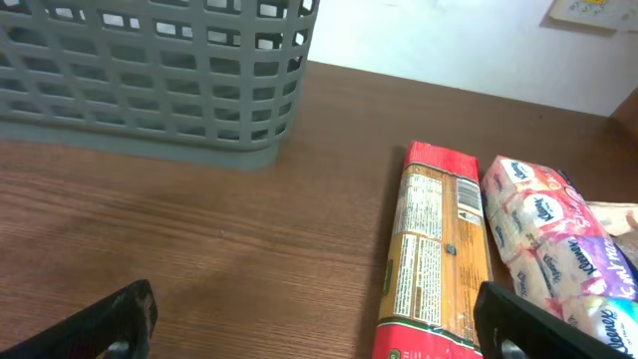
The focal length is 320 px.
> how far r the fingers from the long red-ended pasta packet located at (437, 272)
roughly 7.2 in
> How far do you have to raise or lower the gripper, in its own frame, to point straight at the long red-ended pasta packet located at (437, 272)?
down 3.8 in
